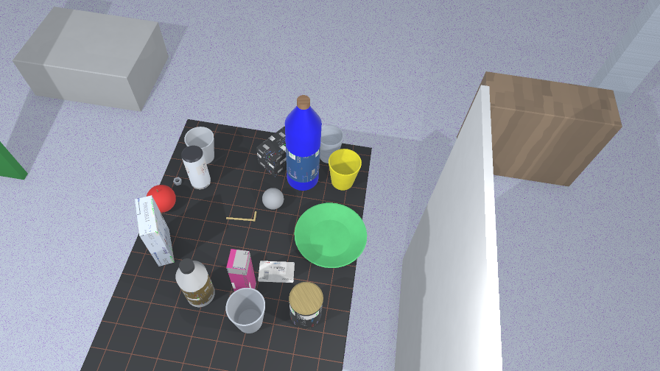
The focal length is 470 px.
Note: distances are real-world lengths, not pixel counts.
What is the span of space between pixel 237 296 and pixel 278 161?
0.39 meters

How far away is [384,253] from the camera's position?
200.1 centimetres

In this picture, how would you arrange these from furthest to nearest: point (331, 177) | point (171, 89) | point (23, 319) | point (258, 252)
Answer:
point (171, 89) > point (23, 319) > point (331, 177) > point (258, 252)

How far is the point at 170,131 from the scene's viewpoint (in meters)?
2.30

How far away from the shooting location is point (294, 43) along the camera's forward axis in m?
2.69

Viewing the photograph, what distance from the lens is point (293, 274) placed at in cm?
114.8

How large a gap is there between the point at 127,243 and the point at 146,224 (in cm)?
106.0

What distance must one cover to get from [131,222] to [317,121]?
4.189 feet

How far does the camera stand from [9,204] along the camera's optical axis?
2.03 metres

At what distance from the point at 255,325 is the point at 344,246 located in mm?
307

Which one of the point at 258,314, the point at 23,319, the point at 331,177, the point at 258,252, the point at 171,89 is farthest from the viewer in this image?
the point at 171,89

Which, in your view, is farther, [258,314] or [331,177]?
[331,177]

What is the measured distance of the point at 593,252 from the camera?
6.751ft

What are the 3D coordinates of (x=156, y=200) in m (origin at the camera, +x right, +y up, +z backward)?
(-0.435, -0.038, -1.172)

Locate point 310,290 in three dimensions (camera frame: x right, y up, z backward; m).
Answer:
(-0.042, -0.228, -1.016)

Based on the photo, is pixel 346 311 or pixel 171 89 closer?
pixel 346 311

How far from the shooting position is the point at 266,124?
7.721 ft

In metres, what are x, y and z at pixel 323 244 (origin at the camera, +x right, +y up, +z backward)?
(-0.018, -0.150, -1.195)

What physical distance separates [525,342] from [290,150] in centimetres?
130.0

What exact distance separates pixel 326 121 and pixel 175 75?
0.86m

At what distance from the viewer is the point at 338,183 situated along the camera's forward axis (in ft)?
4.13

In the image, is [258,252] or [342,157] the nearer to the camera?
[258,252]

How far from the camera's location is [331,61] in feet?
8.63
